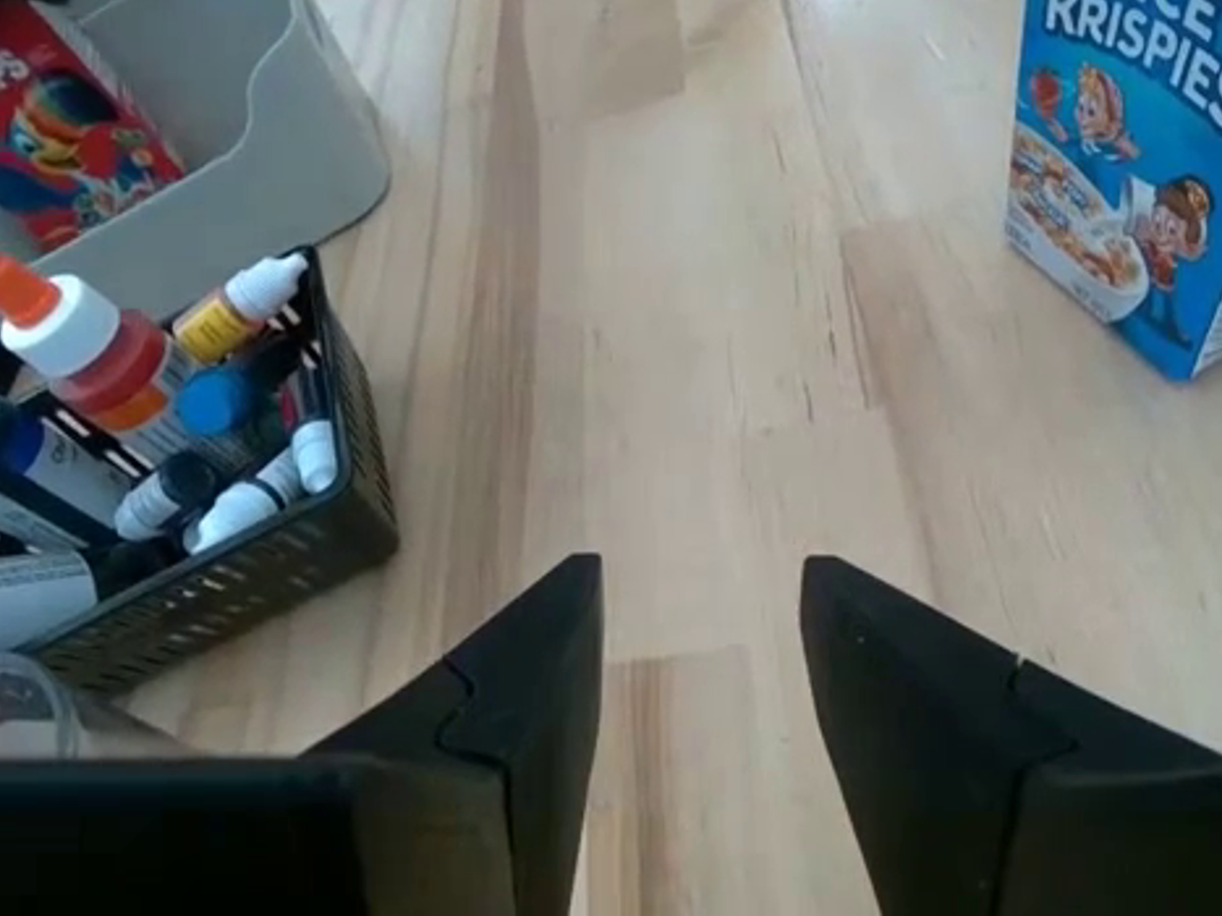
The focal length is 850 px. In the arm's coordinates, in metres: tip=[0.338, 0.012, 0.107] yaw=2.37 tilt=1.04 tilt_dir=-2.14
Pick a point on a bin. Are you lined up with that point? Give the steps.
Bin: at (35, 105)
Going straight down, the gripper lands at: (833, 819)
Error right in the image: about -0.284 m
Error up in the image: about 0.289 m
Image right, in the arm's axes = (cos(yaw), sin(yaw)) = (cos(2.37), sin(2.37)) = (-0.717, 0.697)
Image up, in the arm's axes = (-sin(yaw), cos(yaw)) = (-0.697, -0.717)
Move = error right * image right + error up * image up = -0.284 * (-0.717, 0.697) + 0.289 * (-0.697, -0.717) = (0.002, -0.405) m
New position = tip + move = (0.338, 0.012) + (0.002, -0.405) = (0.340, -0.393) m
Distance to move = sqrt(0.002^2 + (-0.405)^2) = 0.405 m
Lined up (within 0.02 m)? 0.405 >= 0.02, so no
